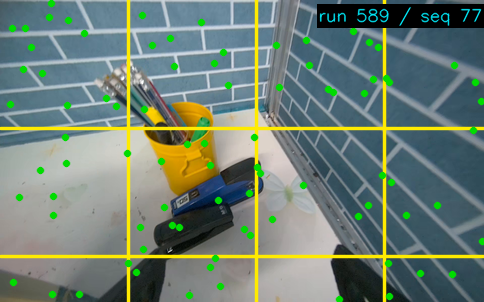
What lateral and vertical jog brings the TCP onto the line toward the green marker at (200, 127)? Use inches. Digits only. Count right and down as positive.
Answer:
[-2.2, -0.8]
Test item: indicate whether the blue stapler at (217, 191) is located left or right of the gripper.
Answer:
left
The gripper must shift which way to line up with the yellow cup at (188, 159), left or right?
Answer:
left
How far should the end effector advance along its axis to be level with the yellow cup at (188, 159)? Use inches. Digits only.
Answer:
5.1
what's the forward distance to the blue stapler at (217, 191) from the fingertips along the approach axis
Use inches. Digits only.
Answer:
5.5
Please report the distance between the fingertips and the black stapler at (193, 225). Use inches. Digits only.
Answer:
5.5
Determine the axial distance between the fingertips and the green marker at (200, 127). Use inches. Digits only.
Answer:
5.7
